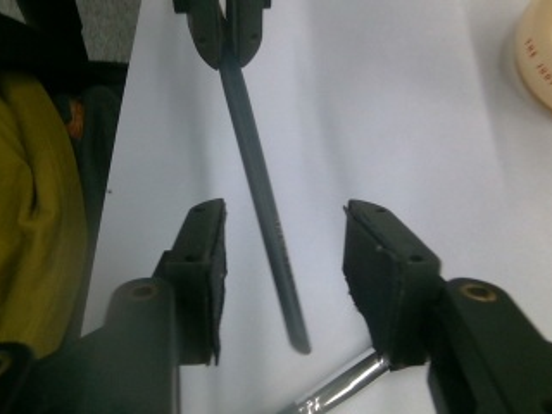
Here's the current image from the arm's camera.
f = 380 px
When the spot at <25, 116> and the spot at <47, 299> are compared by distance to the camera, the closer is the spot at <47, 299>.
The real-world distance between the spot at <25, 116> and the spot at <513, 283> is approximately three hundred fifty-five millimetres.
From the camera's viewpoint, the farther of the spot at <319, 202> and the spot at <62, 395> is the spot at <319, 202>.
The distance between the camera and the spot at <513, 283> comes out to two hundred seven millimetres.
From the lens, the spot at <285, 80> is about two hundred thirty-four millimetres away.
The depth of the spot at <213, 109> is two hundred twenty-four millimetres.
